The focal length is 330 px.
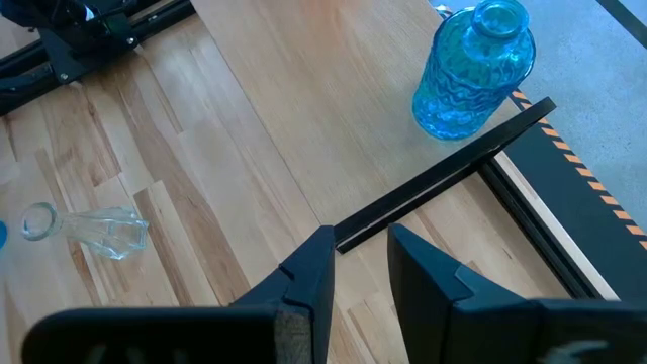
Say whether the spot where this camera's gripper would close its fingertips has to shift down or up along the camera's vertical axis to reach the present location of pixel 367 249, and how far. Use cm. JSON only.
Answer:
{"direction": "down", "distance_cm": 6.3}

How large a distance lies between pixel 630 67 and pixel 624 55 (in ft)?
0.188

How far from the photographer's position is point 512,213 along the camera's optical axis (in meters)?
0.403

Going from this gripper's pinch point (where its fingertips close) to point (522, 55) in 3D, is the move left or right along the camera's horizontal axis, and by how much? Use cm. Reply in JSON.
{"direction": "right", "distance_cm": 10.1}

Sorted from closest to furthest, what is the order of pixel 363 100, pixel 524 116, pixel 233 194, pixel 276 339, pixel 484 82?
pixel 276 339
pixel 484 82
pixel 524 116
pixel 363 100
pixel 233 194

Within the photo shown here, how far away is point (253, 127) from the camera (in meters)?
0.458

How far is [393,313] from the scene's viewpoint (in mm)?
386

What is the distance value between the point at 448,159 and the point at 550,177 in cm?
122.1

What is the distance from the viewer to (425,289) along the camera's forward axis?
0.073 metres

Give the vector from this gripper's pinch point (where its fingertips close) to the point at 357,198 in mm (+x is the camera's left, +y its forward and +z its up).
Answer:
(-13, 165, 6)

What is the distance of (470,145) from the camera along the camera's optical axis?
24.4 cm

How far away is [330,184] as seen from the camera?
0.914 ft

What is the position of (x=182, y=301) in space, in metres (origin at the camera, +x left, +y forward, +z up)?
(0.183, 0.406, -0.148)

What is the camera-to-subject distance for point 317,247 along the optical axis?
86mm

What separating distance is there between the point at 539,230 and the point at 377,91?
259 millimetres

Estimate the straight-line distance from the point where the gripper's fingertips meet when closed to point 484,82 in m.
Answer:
0.146

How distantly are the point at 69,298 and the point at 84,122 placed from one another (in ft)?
0.805

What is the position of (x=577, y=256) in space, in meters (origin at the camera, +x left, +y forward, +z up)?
(-0.286, 0.375, -0.084)

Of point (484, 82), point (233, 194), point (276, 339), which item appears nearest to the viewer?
point (276, 339)

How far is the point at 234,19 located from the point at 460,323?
350mm

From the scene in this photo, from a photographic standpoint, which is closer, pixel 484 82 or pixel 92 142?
pixel 484 82

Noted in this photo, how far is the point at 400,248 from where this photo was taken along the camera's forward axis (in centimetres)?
8.8

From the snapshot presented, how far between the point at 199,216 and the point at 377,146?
270 mm

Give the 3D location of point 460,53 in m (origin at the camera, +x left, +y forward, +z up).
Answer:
(-0.079, 0.197, 0.078)

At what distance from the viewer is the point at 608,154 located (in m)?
1.241

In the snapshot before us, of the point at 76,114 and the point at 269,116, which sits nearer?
the point at 269,116
